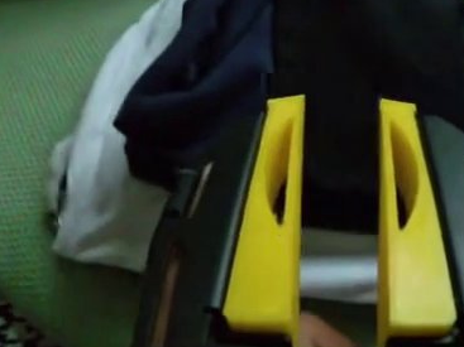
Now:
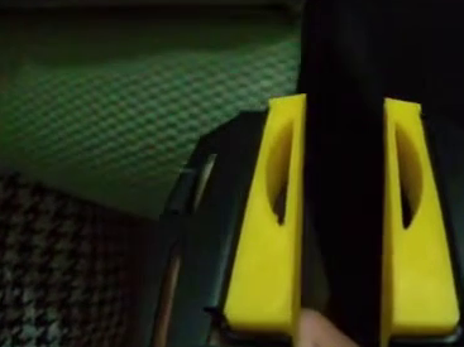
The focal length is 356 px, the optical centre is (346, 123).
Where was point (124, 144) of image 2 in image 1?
out of view
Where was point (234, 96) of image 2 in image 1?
out of view
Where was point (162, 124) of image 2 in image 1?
out of view
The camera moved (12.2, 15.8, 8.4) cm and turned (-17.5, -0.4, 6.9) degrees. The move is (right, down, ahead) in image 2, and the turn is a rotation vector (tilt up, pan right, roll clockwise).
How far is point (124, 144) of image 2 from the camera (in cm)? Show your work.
Same point in image 1: out of view, so can't triangulate
Estimated depth ≈ 23.5 cm
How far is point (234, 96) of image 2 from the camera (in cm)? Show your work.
Same point in image 1: out of view, so can't triangulate
Estimated depth ≈ 23.8 cm
